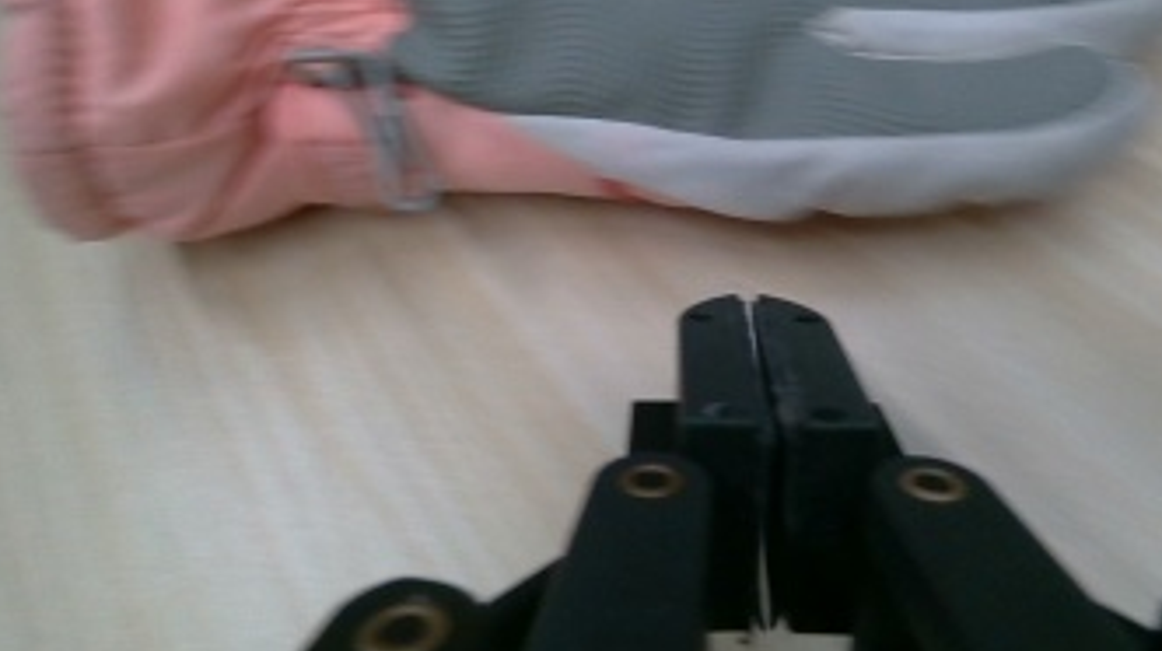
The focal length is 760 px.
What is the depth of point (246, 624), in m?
0.119
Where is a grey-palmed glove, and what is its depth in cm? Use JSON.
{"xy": [792, 47], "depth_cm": 12.9}
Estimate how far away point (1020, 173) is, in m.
0.121
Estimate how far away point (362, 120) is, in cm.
13.0
